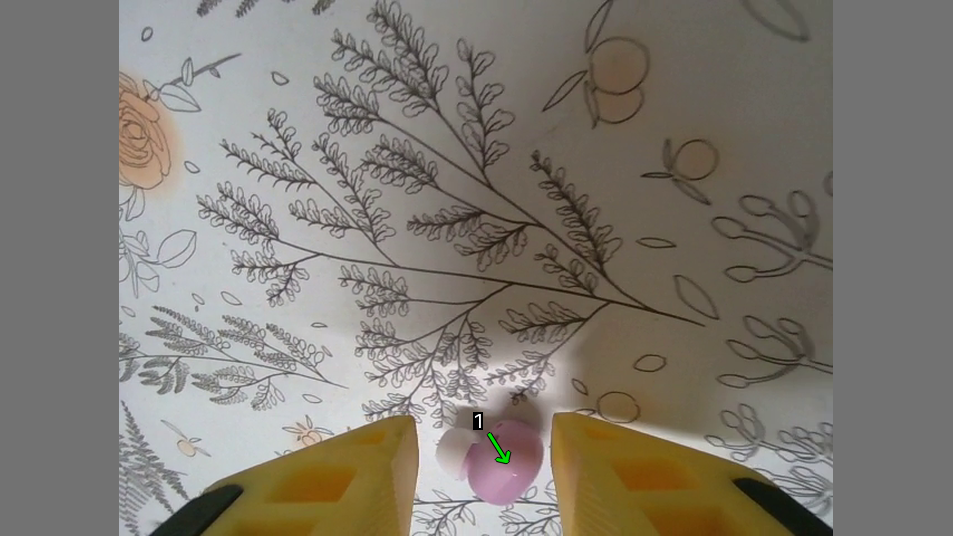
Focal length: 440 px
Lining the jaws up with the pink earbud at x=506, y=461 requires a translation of 0.5 cm right and 0.9 cm down.
